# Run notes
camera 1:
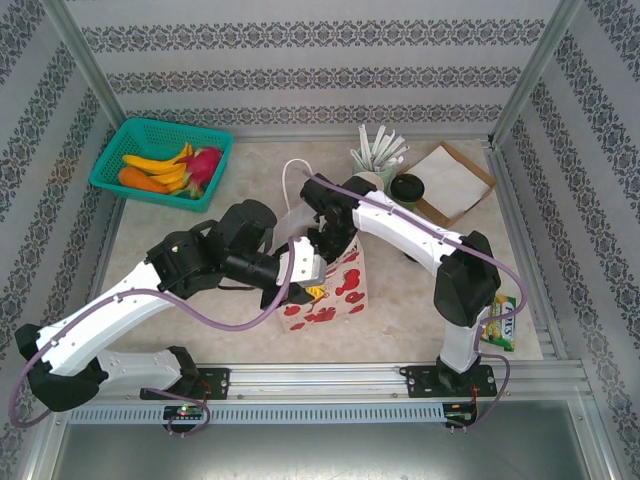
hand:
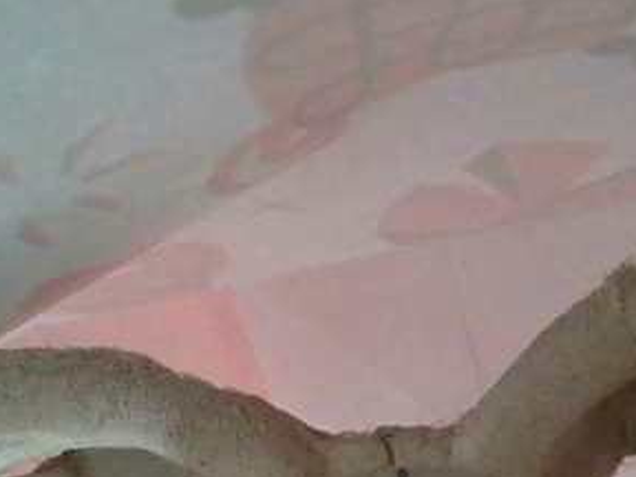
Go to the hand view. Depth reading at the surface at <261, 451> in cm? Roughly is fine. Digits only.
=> 8
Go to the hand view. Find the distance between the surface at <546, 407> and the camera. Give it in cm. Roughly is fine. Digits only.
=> 8
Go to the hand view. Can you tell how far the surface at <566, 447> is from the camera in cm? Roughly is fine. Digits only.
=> 8
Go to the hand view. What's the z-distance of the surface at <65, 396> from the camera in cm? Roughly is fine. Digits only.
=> 9
